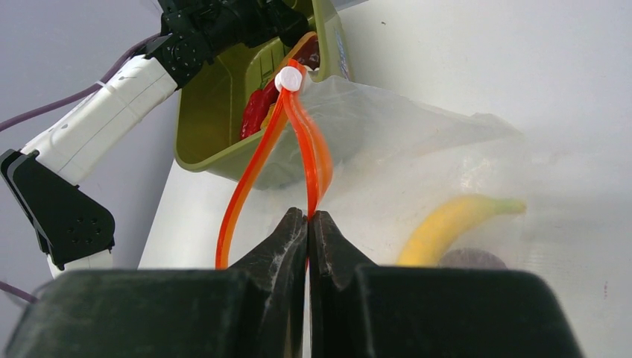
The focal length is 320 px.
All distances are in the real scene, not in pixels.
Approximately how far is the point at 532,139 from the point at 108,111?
49.9cm

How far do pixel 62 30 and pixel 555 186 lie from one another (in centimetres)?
87.5

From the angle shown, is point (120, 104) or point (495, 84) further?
point (495, 84)

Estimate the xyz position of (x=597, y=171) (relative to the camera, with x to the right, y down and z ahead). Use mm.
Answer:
(294, -6, 329)

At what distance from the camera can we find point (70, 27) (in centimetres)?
64.8

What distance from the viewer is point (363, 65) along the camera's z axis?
560 millimetres

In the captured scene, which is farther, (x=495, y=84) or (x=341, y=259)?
(x=495, y=84)

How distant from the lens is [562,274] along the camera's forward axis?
0.316 metres

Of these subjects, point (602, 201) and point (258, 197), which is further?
point (258, 197)

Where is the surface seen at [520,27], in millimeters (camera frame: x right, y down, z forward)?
(280, -203, 429)

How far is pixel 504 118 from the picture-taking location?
39.9 centimetres

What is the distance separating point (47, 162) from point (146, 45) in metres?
0.199

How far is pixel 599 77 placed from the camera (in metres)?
0.358

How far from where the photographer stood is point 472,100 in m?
0.430

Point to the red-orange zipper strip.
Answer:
[307, 160]

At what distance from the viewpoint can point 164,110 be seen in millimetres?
801

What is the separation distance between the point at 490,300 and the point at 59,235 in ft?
1.410

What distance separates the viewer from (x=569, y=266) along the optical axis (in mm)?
315

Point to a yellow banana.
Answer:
(447, 224)
